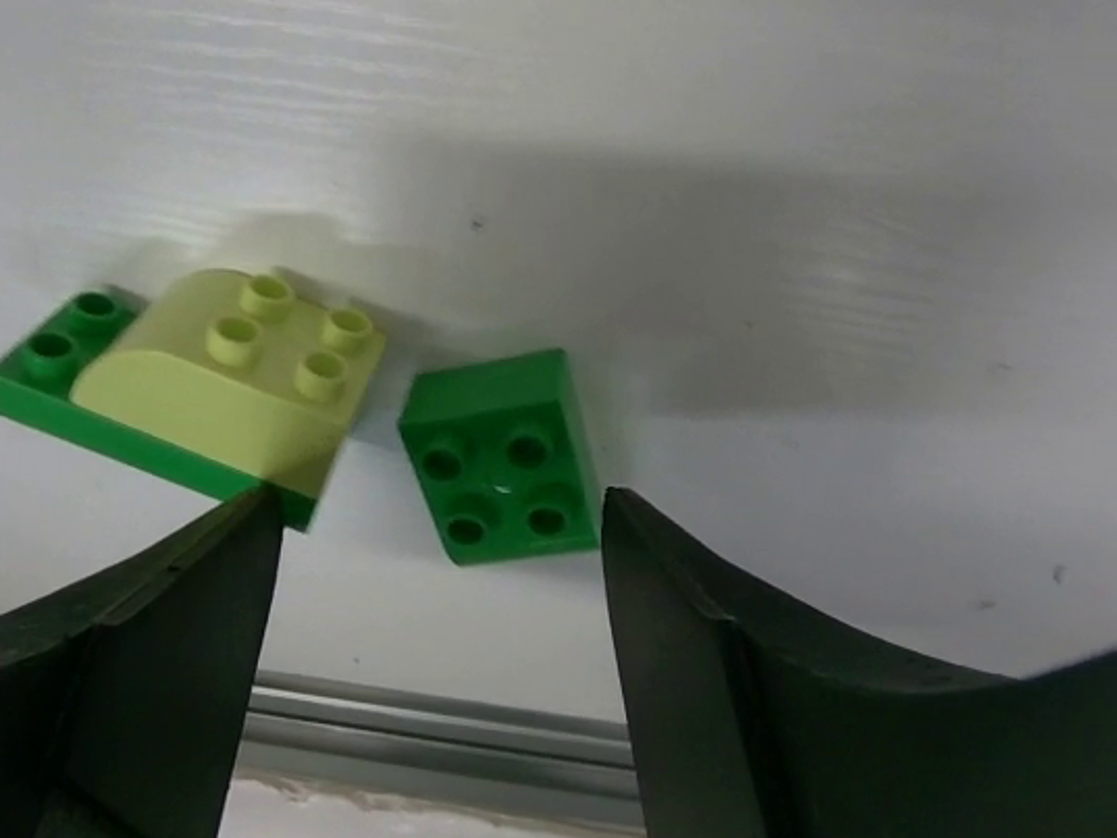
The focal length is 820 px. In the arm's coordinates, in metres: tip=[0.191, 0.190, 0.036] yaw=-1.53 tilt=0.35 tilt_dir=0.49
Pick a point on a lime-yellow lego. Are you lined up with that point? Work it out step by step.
Lime-yellow lego: at (236, 371)
Where the gripper would land: (443, 489)
Error right in the picture ≈ -0.033 m
Error up in the picture ≈ 0.027 m
Picture right, in the arm's axes = (cos(yaw), sin(yaw)) = (cos(-1.53), sin(-1.53)) = (0.041, -0.999)
Picture up, in the arm's axes = (-sin(yaw), cos(yaw)) = (0.999, 0.041)
Move = error right × picture right + error up × picture up = -0.033 × (0.041, -0.999) + 0.027 × (0.999, 0.041) = (0.026, 0.034) m
Target = tip + move = (0.191, 0.190) + (0.026, 0.034) = (0.217, 0.224) m
Distance to move = √(0.026² + 0.034²) = 0.043 m
Lined up (within 0.02 m)? 0.043 ≥ 0.02, so no
